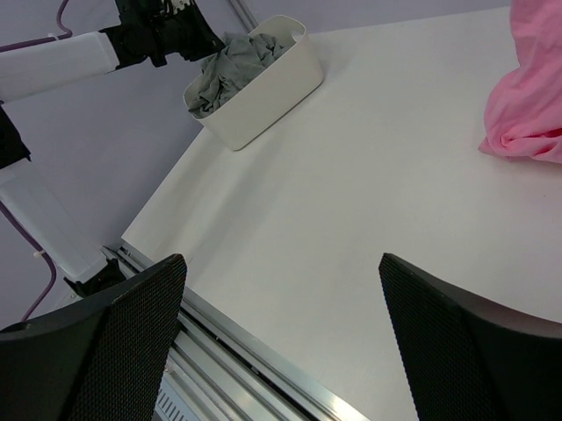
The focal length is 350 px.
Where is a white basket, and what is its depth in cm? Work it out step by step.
Pixel: (295, 74)
Endpoints: (204, 125), (309, 38)
Size in the image = √((309 − 204)² + (125 − 38)²) = 136 px
Actual size ≈ 27.2 cm
Depth = focal length × actual size / size in the image = 350 × 27.2 / 136 = 70.0 cm
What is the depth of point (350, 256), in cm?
49.3
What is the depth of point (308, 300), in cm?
49.1
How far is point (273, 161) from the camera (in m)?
0.695
